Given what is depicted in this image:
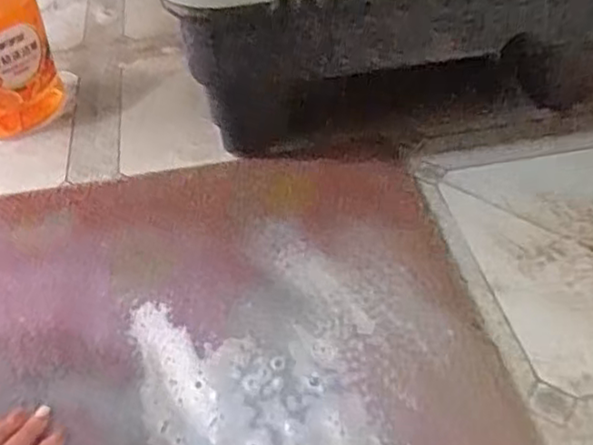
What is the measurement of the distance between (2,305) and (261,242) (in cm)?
22.9

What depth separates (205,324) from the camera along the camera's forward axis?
53.9 centimetres

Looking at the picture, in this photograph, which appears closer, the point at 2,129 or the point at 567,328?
the point at 567,328

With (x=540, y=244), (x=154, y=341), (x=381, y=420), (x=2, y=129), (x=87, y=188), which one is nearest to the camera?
(x=381, y=420)

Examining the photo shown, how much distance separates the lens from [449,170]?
2.212 feet

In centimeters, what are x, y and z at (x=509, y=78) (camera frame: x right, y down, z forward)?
(22.2, -15.1, 72.7)

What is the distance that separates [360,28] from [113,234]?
292mm

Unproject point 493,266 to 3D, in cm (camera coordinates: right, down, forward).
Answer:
(16.0, 3.5, 57.7)

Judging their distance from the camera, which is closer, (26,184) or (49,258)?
(49,258)

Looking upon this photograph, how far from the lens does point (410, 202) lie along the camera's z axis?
62.2 centimetres

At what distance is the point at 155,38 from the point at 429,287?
0.585 meters

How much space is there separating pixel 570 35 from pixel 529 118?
0.432 feet

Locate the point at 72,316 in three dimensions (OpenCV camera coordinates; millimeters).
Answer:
(-184, 78, 550)

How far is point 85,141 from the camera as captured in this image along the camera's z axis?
738mm

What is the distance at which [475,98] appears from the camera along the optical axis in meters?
0.740

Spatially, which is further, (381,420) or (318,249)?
(318,249)

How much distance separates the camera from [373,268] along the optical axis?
1.872 feet

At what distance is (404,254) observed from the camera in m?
0.580

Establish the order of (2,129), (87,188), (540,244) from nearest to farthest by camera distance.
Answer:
(540,244)
(87,188)
(2,129)

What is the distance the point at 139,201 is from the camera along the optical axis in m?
0.655

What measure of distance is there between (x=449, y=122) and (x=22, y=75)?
0.487m

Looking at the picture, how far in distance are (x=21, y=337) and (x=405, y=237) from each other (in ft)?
1.079

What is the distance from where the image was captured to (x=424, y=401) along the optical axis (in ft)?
1.594
